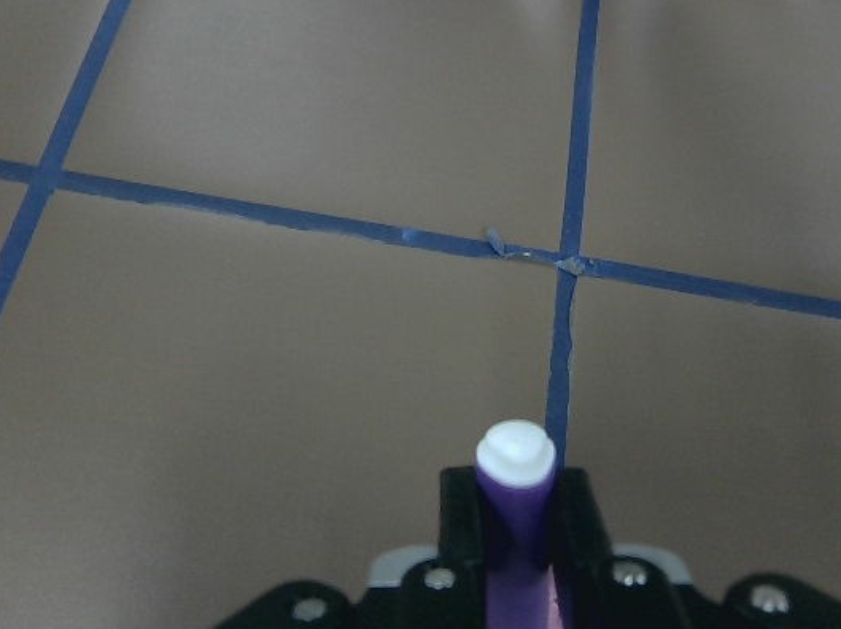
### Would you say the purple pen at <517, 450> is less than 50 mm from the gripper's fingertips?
Yes.

